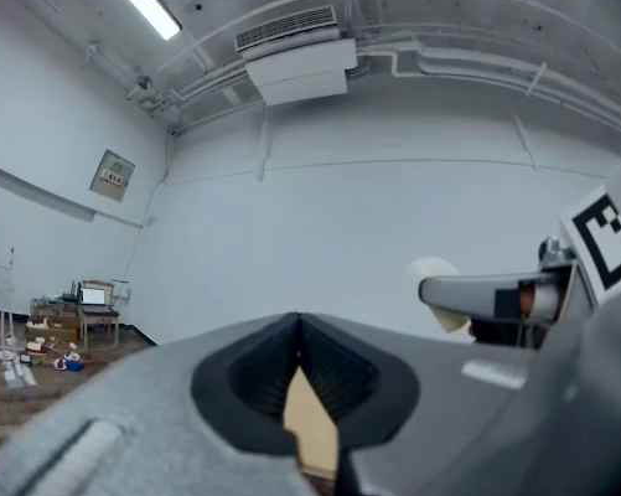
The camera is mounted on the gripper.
Prompt: Distance of the spot at pixel [272, 115] from camera < 3 meters? (Y/N)
Response: Y

Prompt: Distance of the spot at pixel [156, 270] from the lens (meters)? No need to be exact.
Response: The depth is 1.7 meters.

Prompt: What's the depth to the spot at pixel [128, 114] (meters)? No need to be exact.
Response: Depth: 1.2 meters.

Prompt: How far from the camera would you say the spot at pixel [212, 253] is (meters)? No need to be exact.
Response: About 1.5 meters from the camera.

Prompt: Are the camera and the spot at pixel [117, 277] separated by more than 0.91 meters? (Y/N)
Response: Y

Prompt: Can you measure the spot at pixel [260, 207] to the spot at pixel [212, 253] (meters)? No need to be exact.
Response: It's about 0.6 meters.

